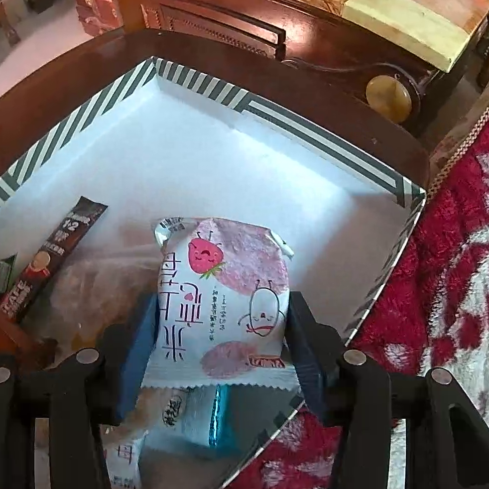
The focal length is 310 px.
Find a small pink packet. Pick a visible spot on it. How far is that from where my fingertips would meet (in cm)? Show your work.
Where the fingertips would meet: at (221, 312), depth ~ 12.9 cm
Small pink packet: at (223, 277), depth ~ 11.2 cm
Forward = object depth - fingertip depth = 11.2 - 12.9 = -1.7 cm
Right of the fingertips ~ 0.1 cm
Down from the fingertips ~ -1.8 cm
Straight-line distance = sqrt(forward**2 + right**2 + down**2) = sqrt((-1.7)**2 + 0.1**2 + (-1.8)**2) = 2.5 cm
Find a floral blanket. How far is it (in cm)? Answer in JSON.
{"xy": [461, 286], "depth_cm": 15.6}
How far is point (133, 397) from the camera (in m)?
0.07
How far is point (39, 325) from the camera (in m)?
0.14
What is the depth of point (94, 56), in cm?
30.2
